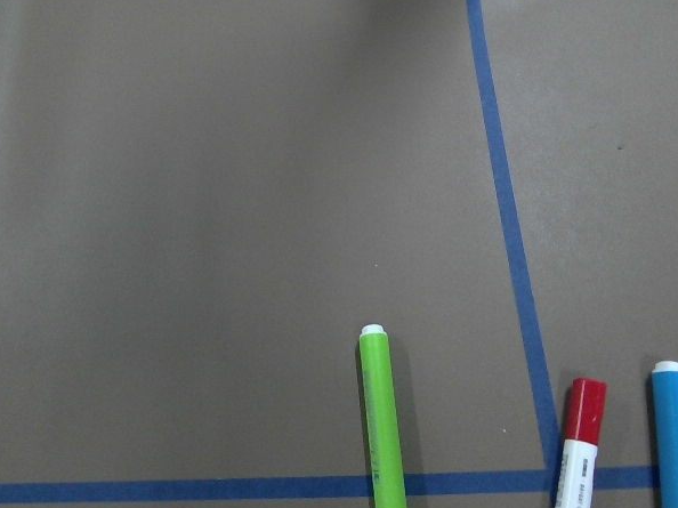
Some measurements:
[INFO] camera-to-spot at pixel (654, 47) distance (centimetres): 35.1
[INFO] distance between the spot at pixel (654, 47) and the spot at pixel (344, 390) (centimetres): 30.5
[INFO] sensor-to-spot at pixel (531, 502) distance (centimetres): 25.6
[INFO] depth to the spot at pixel (429, 179) (centimetres): 33.1
[INFO] the spot at pixel (344, 390) vs the spot at pixel (66, 239) farther: spot at pixel (66, 239)
